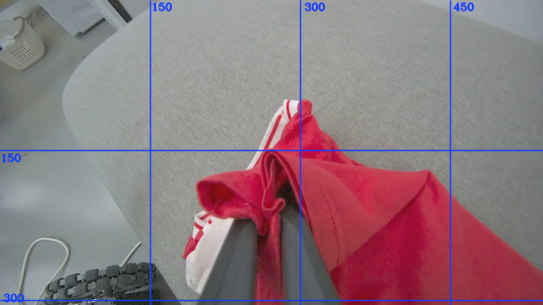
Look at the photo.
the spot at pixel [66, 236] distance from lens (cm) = 78.5
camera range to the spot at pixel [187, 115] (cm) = 25.9
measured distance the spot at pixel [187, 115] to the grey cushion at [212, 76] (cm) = 6.4
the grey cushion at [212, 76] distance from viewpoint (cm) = 27.6
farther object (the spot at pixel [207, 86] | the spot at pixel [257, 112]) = spot at pixel [207, 86]
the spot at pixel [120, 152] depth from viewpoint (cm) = 27.4
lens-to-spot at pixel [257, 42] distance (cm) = 28.8
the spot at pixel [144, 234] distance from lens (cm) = 22.9
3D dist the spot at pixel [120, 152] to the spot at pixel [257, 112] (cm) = 19.4
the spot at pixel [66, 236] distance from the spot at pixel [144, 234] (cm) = 88.7
